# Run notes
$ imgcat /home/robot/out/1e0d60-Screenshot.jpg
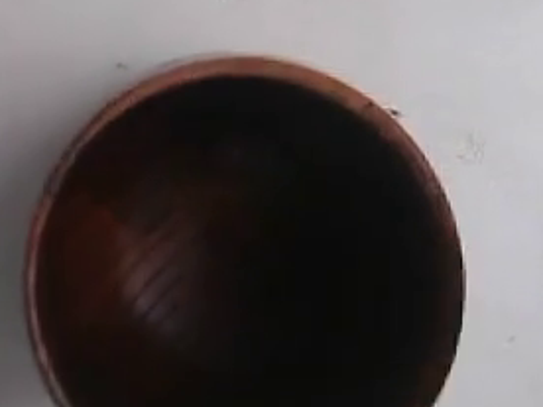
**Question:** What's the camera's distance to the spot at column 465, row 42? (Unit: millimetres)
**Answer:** Roughly 232 mm from the viewpoint.

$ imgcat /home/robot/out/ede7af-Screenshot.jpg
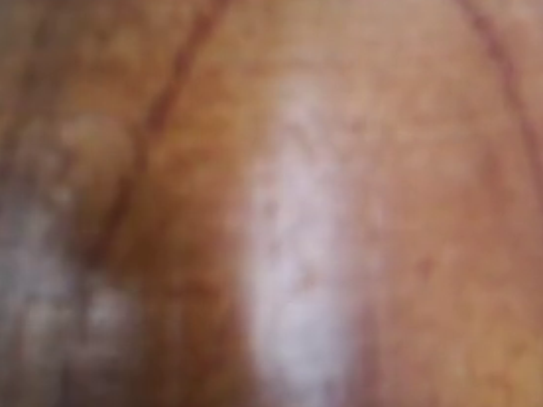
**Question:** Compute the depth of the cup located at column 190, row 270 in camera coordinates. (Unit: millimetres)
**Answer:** 66 mm, roughly.

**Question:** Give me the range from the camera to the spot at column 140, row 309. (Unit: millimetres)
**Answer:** Roughly 66 mm from the viewpoint.

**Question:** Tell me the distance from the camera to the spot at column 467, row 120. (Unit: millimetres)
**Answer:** That's 73 mm.

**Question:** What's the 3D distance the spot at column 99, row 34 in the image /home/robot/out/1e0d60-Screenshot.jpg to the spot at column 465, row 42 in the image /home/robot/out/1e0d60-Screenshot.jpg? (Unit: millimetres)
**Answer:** Straight line: 86 mm.

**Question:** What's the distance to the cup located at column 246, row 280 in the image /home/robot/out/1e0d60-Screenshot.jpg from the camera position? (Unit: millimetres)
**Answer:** The cup located at column 246, row 280 in the image /home/robot/out/1e0d60-Screenshot.jpg sits about 217 mm away.

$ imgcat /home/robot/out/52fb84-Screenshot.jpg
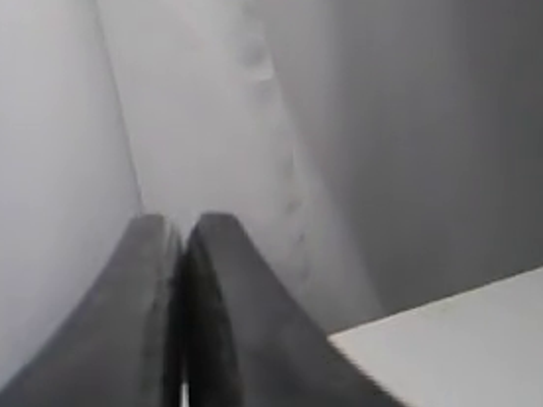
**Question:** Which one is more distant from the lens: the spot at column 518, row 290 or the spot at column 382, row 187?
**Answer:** Probably the spot at column 382, row 187.

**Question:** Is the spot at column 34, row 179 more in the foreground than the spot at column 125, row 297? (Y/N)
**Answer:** N.

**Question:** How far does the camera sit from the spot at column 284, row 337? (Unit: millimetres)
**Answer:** Roughly 91 mm.

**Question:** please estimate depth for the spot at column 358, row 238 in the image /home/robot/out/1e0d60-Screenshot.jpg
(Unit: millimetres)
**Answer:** Its depth is about 197 mm.

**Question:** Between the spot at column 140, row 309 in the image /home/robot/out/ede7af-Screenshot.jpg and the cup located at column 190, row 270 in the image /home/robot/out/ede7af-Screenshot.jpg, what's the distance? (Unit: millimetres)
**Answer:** Around 4 mm.

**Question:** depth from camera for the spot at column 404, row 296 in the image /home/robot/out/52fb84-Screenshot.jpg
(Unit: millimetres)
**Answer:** It's roughly 950 mm from the lens.

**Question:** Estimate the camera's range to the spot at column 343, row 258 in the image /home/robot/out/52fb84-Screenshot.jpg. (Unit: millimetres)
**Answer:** Approximately 936 mm.

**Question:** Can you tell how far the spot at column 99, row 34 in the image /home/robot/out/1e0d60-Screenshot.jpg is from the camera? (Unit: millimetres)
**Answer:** Around 222 mm.

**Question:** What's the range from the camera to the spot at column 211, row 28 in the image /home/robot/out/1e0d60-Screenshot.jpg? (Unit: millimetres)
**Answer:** Roughly 225 mm.

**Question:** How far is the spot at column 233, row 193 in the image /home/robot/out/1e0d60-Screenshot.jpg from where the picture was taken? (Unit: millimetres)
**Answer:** Roughly 217 mm from the viewpoint.

